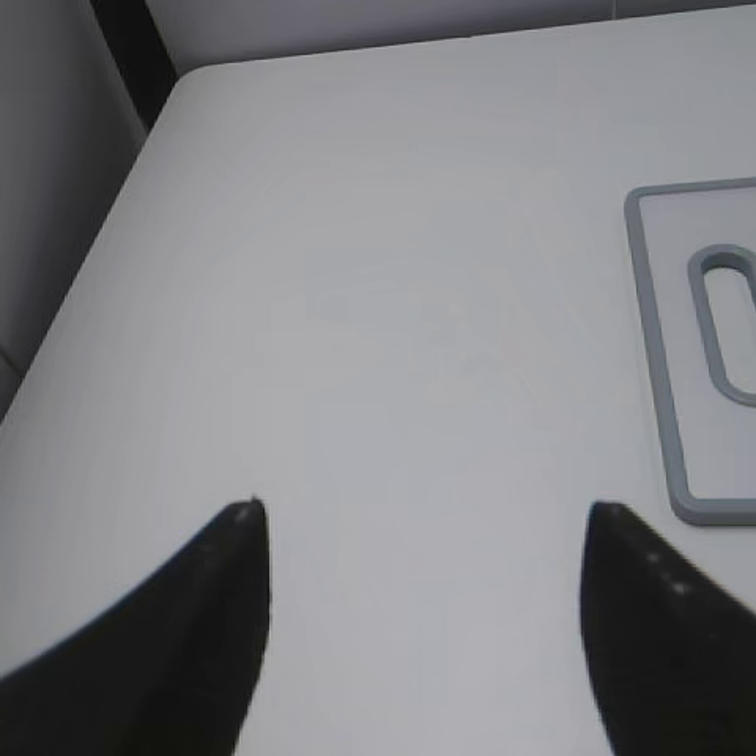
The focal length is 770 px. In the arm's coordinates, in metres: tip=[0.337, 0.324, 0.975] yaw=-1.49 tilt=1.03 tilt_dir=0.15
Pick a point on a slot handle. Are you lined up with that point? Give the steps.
Slot handle: at (747, 325)
Where the gripper would land, going straight down: below the image
Error right in the image ~ 0.149 m
Error up in the image ~ 0.220 m
Image right, in the arm's axes = (cos(yaw), sin(yaw)) = (cos(-1.49), sin(-1.49)) = (0.081, -0.997)
Image up, in the arm's axes = (-sin(yaw), cos(yaw)) = (0.997, 0.081)
Move = error right * image right + error up * image up = 0.149 * (0.081, -0.997) + 0.220 * (0.997, 0.081) = (0.231, -0.131) m
Goal = tip + move = (0.337, 0.324) + (0.231, -0.131) = (0.568, 0.193) m
Length of the move = sqrt(0.231**2 + (-0.131)**2) = 0.266 m
Lined up (within 0.02 m)? 0.266 >= 0.02, so no
